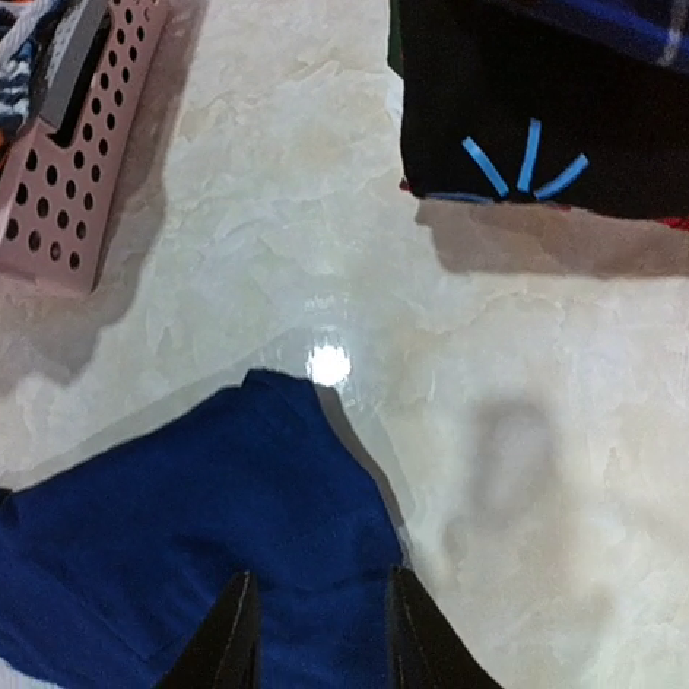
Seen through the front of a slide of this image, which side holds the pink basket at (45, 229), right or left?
left
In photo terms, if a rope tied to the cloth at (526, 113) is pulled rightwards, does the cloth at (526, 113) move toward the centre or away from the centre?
away from the centre
